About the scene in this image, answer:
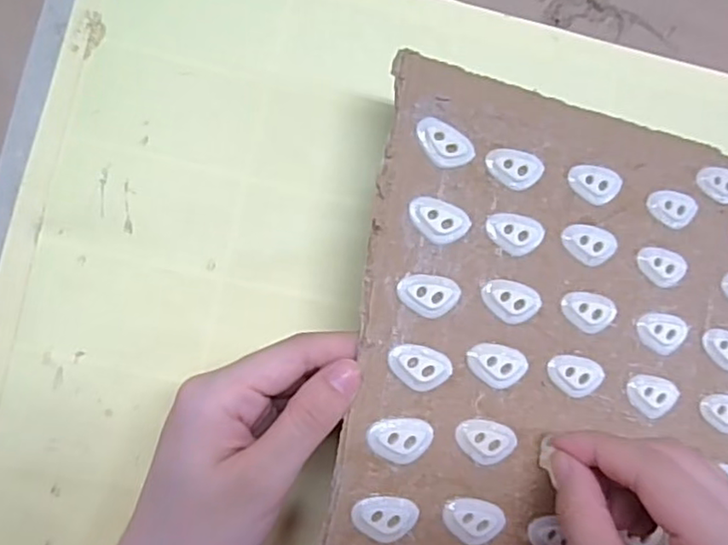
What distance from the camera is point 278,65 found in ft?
0.998

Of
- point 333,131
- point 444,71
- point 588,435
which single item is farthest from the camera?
point 333,131

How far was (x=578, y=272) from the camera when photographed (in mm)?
278

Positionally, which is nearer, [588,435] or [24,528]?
[588,435]

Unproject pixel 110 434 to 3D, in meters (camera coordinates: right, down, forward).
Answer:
(-0.110, 0.071, 0.280)

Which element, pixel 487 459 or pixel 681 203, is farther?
pixel 681 203

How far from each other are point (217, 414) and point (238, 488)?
0.088ft

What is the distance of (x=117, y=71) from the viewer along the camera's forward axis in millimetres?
296

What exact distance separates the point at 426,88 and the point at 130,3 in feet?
0.483

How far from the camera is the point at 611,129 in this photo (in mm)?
290

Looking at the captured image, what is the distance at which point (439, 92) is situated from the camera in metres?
0.269

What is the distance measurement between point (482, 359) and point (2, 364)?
8.03 inches

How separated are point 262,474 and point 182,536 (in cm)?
3.3

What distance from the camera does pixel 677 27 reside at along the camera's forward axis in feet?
1.090

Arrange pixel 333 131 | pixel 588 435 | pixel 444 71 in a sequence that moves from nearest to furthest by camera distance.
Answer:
pixel 588 435
pixel 444 71
pixel 333 131

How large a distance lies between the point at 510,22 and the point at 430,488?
0.224 m

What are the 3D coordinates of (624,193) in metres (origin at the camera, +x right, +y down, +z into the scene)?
(0.116, -0.035, 0.288)

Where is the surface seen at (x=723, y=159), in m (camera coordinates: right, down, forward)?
(0.170, -0.053, 0.306)

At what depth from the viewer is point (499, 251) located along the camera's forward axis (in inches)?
10.56

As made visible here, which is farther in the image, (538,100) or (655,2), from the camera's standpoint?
(655,2)

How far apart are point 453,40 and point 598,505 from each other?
8.56 inches

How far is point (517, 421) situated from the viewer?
26.6 cm

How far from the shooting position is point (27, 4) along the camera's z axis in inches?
11.61
